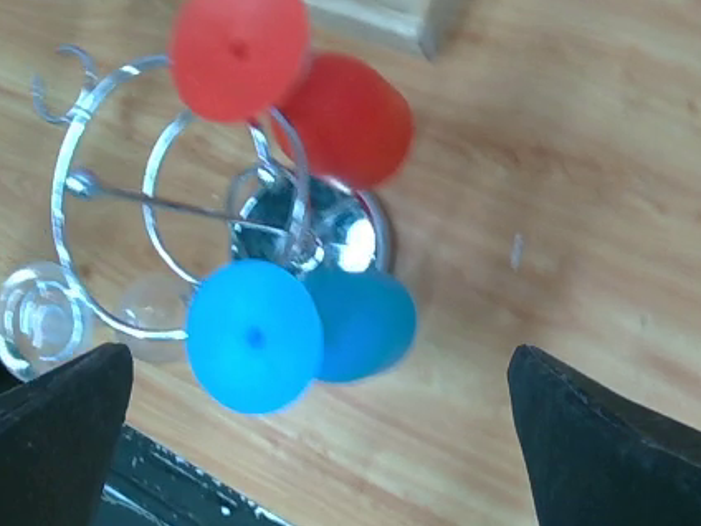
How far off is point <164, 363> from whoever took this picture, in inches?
23.9 in
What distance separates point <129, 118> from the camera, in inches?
25.0 in
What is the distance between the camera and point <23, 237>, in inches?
26.4 in
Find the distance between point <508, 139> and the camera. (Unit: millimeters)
521 mm
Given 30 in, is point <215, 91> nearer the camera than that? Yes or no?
Yes
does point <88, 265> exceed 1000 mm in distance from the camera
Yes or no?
No
